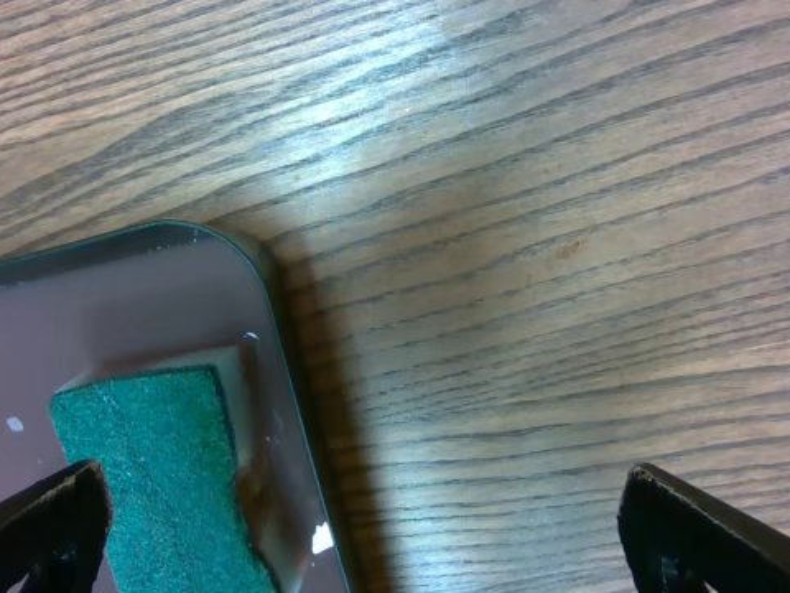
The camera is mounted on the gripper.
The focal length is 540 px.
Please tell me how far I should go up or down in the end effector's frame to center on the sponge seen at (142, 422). Down 0.030 metres.
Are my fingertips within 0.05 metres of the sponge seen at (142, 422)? Nope.
